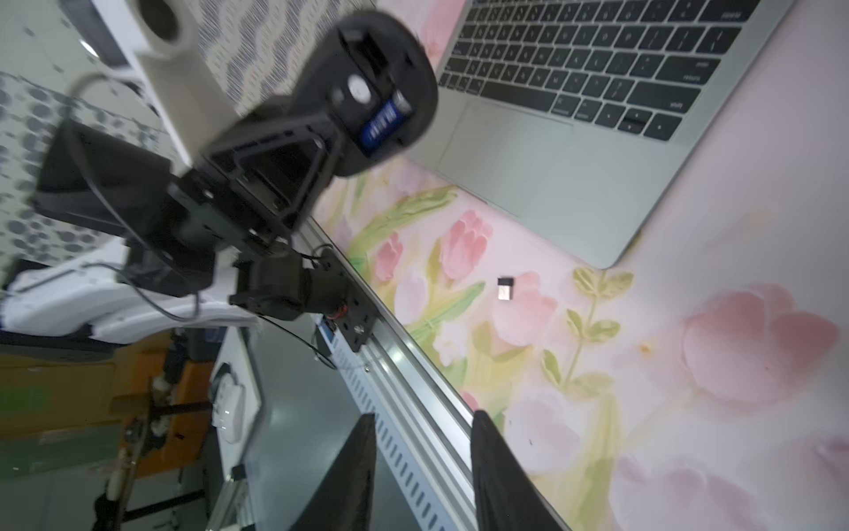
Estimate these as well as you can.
Switching sharp focus from the receiver at [505, 288] to the black mouse at [381, 87], should the focus distance move farther or nearer?
=> Nearer
Dragging both straight at the camera, does the receiver at [505, 288] reach it before the black mouse at [381, 87]?
=> No
